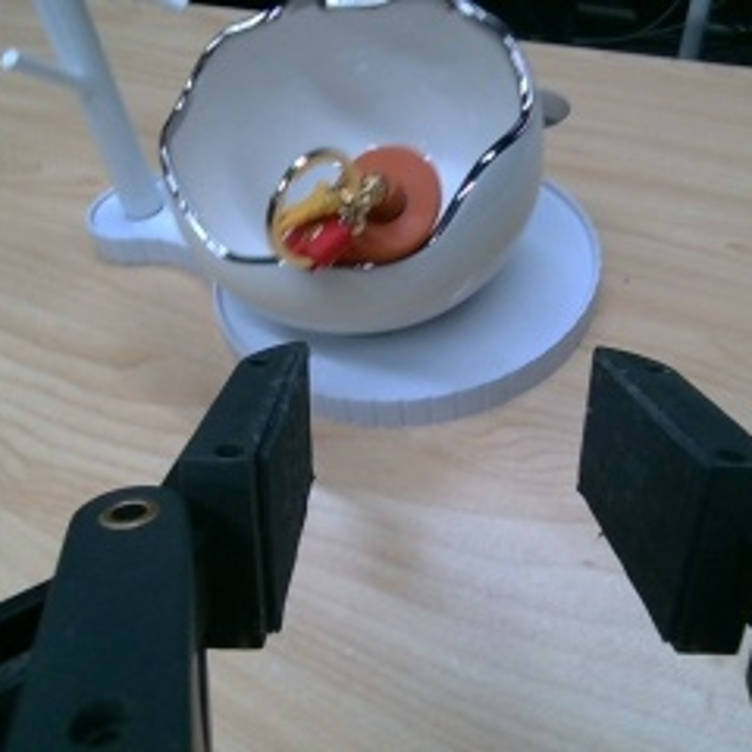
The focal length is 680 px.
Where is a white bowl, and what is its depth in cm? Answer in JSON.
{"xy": [352, 76], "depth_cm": 28.4}
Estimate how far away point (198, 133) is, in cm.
25.9
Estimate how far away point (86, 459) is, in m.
0.262
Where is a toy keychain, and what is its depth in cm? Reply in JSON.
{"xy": [358, 224], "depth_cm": 19.9}
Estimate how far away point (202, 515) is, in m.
0.074
